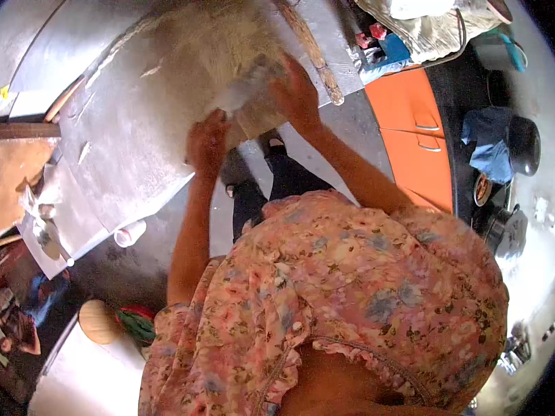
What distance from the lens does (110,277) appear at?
5.632 ft

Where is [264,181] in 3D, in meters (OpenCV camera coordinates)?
(-0.081, -0.170, 1.363)

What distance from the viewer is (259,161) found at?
4.370ft

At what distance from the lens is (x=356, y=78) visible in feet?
1.49

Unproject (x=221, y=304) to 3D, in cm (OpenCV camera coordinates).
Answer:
(-6.7, 11.8, 23.5)

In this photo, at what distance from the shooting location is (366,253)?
218 mm

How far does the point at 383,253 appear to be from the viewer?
211mm

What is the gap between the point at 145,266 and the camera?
65.26 inches

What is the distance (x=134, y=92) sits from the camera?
0.41 m

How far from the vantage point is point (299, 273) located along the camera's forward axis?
22.2 centimetres

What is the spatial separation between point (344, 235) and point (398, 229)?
0.235 feet

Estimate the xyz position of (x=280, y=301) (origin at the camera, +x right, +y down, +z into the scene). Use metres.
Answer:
(0.004, 0.090, 0.192)

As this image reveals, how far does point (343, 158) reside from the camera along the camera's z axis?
0.35 m
